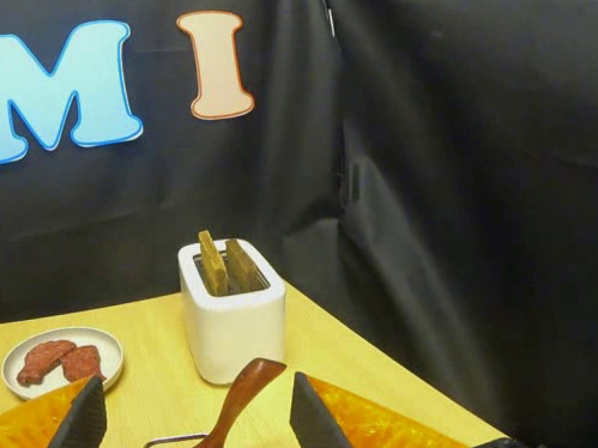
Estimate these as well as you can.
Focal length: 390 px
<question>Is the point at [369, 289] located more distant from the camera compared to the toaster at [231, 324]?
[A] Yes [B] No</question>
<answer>[A]</answer>
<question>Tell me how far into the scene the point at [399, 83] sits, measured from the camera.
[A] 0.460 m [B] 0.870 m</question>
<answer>[B]</answer>
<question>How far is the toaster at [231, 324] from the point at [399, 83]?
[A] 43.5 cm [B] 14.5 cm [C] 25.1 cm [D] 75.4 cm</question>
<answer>[D]</answer>
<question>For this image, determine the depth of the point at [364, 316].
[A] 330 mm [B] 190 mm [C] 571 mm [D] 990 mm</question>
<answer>[D]</answer>
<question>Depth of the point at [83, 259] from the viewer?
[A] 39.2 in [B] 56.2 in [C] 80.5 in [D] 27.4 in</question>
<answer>[D]</answer>
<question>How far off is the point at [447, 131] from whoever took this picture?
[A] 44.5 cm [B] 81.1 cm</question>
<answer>[B]</answer>
